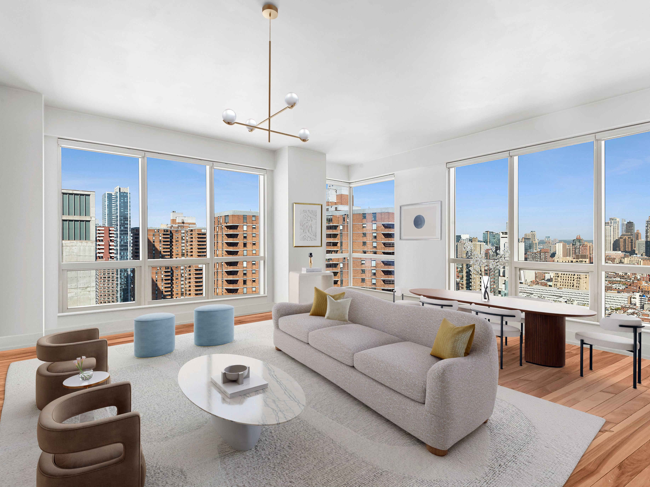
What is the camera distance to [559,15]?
2568 mm

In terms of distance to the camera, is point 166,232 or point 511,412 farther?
point 166,232

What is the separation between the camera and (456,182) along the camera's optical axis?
6.04 meters

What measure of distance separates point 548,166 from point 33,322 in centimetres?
707

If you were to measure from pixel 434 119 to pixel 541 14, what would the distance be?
2305 mm

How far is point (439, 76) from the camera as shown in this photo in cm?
355

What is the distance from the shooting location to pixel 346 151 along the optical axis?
675cm

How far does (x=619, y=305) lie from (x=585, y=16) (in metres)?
3.45

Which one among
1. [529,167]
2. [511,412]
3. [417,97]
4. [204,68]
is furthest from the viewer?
[529,167]

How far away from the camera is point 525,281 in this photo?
201 inches

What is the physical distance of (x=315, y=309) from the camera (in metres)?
3.96

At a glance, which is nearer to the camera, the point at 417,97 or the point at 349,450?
the point at 349,450

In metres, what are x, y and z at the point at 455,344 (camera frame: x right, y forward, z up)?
(0.90, 2.34, -0.70)

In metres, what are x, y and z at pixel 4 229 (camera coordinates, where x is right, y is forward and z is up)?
(-3.70, 3.93, 0.17)

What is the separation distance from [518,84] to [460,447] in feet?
11.9

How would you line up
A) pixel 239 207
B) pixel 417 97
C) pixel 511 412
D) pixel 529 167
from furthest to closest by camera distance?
pixel 239 207
pixel 529 167
pixel 417 97
pixel 511 412

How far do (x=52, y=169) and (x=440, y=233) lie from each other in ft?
19.6

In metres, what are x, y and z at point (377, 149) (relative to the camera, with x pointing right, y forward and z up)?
(1.01, 6.59, 1.83)

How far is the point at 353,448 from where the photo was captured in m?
2.15

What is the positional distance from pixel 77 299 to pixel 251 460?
166 inches

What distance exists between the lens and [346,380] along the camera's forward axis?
2816 millimetres

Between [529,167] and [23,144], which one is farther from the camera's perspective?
[529,167]

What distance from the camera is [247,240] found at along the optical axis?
6.39m
